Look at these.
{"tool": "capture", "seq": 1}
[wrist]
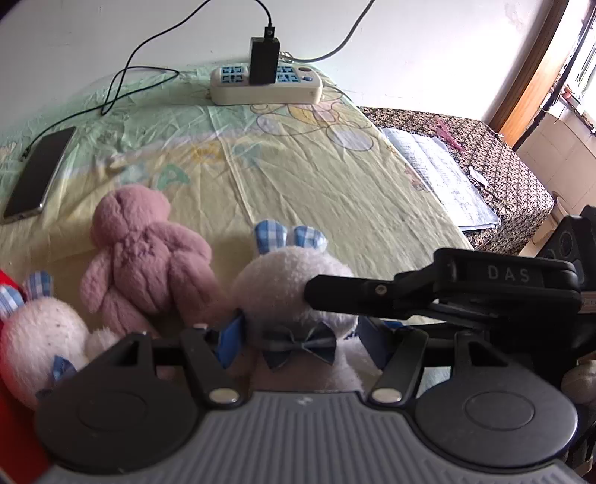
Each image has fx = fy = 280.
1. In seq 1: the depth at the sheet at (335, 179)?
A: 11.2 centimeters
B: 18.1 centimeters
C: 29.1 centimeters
C: 29.1 centimeters
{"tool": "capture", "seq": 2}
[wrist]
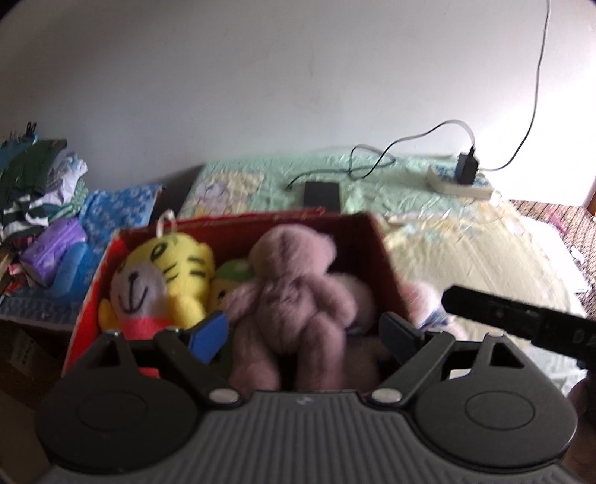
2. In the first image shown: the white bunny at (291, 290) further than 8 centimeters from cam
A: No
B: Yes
B: Yes
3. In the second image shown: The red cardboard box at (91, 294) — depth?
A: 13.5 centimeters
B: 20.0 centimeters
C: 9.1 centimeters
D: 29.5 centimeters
B: 20.0 centimeters
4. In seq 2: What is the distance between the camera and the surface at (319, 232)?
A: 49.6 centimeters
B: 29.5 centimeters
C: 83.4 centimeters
B: 29.5 centimeters
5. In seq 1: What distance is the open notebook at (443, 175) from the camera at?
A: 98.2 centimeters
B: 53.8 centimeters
B: 53.8 centimeters
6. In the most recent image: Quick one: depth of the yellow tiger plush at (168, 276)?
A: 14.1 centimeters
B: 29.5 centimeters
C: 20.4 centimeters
C: 20.4 centimeters
